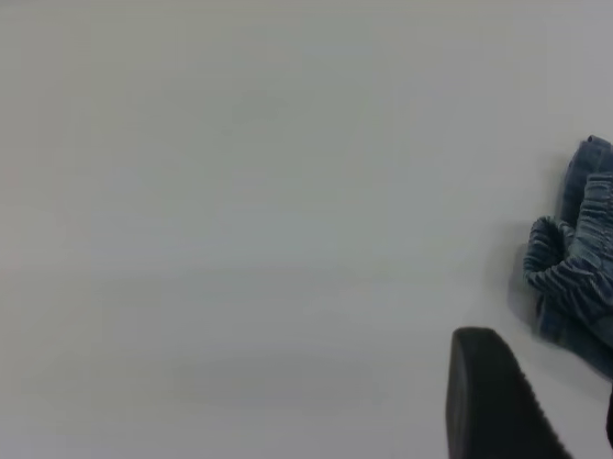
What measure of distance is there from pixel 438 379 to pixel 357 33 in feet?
1.177

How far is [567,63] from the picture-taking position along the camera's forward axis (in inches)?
25.32

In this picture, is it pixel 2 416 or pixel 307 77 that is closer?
pixel 2 416

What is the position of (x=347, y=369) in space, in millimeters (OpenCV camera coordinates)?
(28, 95, 455)

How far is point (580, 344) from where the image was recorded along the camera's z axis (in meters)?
0.468

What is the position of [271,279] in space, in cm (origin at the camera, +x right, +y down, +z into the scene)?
(-2.5, 3.7, 49.4)

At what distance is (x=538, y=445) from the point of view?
8.6cm

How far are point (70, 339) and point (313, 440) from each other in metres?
0.178

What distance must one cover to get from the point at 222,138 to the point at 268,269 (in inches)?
5.44

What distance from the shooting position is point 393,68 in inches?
24.79

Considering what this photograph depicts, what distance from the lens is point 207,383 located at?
446mm

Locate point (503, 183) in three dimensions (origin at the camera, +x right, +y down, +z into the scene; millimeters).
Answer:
(163, -38, 556)

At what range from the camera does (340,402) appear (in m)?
0.442

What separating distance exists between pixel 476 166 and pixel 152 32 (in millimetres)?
331

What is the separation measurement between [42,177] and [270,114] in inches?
7.70

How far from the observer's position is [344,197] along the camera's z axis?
1.773 feet

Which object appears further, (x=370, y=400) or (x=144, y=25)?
(x=144, y=25)

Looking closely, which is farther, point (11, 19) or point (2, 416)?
point (11, 19)

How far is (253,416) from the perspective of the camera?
17.10 inches

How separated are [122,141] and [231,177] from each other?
0.330 feet

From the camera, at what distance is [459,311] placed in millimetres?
484
